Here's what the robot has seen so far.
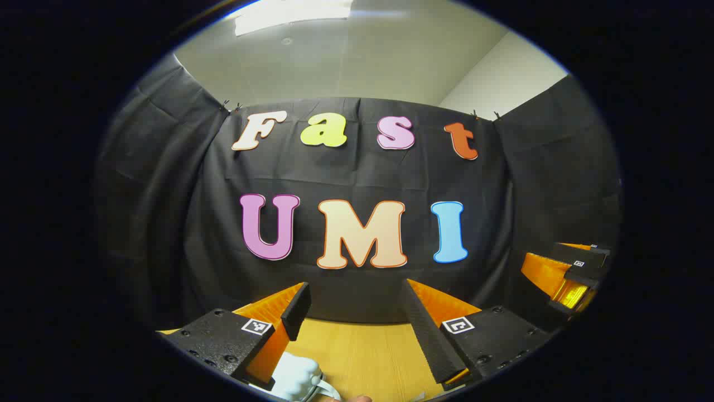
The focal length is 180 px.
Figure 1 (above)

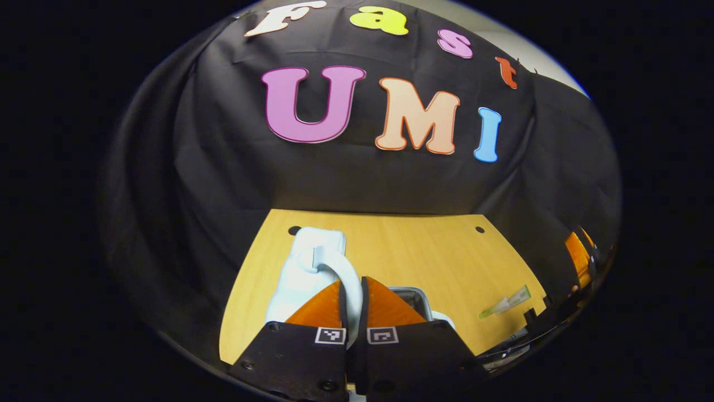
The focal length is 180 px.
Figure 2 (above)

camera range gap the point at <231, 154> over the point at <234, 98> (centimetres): 12.8
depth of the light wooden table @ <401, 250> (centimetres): 58.2
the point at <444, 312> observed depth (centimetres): 36.2
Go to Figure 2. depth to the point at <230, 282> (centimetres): 72.7
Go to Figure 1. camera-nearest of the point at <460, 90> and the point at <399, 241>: point at <399, 241>
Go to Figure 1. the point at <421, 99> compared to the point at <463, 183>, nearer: point at <463, 183>
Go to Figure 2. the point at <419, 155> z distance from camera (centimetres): 60.0
